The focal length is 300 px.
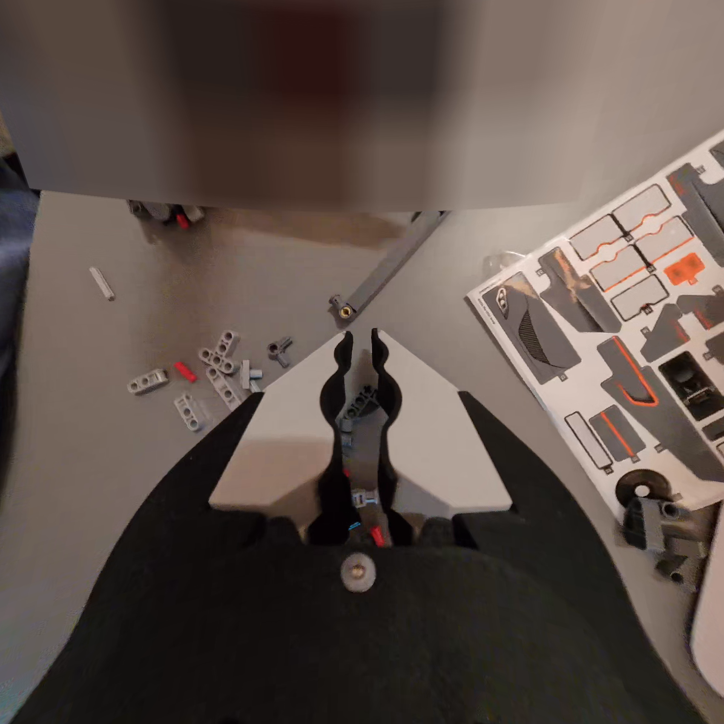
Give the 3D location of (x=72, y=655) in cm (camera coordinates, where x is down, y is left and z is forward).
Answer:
(4.2, 4.2, 4.4)

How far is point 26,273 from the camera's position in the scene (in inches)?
8.13

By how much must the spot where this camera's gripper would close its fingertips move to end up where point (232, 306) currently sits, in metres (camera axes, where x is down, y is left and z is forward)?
(-0.019, 0.079, 0.033)

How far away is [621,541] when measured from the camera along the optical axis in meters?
0.16

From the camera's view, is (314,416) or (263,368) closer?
(314,416)

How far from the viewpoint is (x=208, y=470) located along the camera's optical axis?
0.230 ft

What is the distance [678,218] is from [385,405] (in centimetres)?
17.5

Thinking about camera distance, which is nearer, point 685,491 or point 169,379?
point 685,491

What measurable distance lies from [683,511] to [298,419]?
193mm

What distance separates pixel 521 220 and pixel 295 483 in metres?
0.17

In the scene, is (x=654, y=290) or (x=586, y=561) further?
(x=654, y=290)

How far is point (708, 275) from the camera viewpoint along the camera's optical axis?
0.483 feet

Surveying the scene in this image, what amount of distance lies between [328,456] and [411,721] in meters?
0.04

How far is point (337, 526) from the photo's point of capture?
17.1 cm

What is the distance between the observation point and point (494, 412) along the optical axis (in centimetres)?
16.5

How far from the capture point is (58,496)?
0.663 feet

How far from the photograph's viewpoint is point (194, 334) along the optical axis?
0.19 m

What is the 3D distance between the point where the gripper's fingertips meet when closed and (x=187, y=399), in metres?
0.12

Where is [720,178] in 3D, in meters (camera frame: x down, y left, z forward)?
(-0.088, -0.173, 0.147)

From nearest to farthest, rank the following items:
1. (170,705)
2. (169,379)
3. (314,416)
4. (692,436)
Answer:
(170,705) < (314,416) < (692,436) < (169,379)

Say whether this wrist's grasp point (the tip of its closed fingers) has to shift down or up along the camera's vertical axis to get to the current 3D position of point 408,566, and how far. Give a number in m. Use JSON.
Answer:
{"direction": "down", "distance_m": 0.049}

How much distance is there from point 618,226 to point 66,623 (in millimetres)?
409

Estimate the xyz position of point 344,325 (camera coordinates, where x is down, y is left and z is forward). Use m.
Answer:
(-0.021, 0.010, 0.176)

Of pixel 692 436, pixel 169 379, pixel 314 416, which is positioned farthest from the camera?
pixel 169 379

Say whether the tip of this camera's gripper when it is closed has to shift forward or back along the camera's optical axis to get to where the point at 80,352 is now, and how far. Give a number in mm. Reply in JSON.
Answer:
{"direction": "forward", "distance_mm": 48}

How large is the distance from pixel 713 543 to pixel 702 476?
0.109ft

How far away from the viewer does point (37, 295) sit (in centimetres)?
20.4
